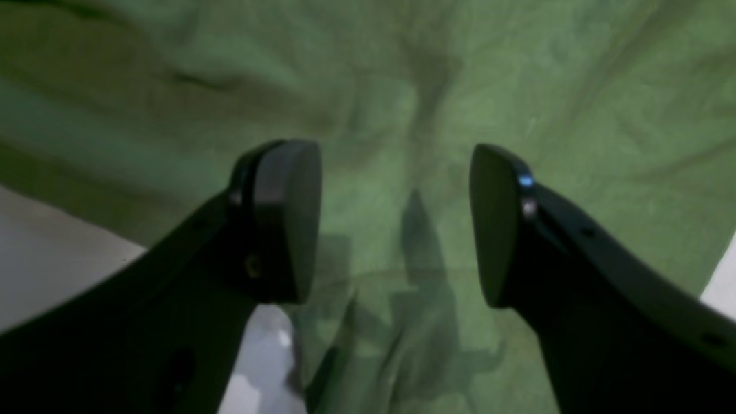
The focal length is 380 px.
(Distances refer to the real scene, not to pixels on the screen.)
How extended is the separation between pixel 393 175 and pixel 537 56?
0.366 feet

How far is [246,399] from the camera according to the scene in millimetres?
212

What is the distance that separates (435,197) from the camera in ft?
0.691

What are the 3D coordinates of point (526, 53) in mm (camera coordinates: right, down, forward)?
(93, -90, 213)

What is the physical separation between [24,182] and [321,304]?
15.3 centimetres

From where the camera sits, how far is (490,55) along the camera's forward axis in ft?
0.693

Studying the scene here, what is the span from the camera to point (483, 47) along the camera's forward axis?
210 millimetres

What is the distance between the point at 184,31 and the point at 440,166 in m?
0.149

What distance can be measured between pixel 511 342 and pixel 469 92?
147 mm

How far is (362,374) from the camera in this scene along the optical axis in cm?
20.7

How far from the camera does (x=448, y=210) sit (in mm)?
212

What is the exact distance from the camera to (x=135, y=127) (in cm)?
19.6

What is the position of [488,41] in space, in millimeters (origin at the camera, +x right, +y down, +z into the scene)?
(69, -95, 210)

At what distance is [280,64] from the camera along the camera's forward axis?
197mm

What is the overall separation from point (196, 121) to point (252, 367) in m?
0.134

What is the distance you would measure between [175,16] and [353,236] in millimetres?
142

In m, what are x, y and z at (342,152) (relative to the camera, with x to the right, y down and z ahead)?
(-0.013, -0.030, 0.206)

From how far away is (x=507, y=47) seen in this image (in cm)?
21.2
